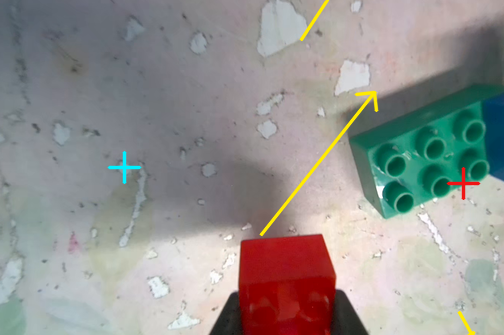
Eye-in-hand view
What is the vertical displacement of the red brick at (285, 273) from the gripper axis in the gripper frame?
You need 1.5 cm up.

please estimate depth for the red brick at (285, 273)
About 8.6 cm.

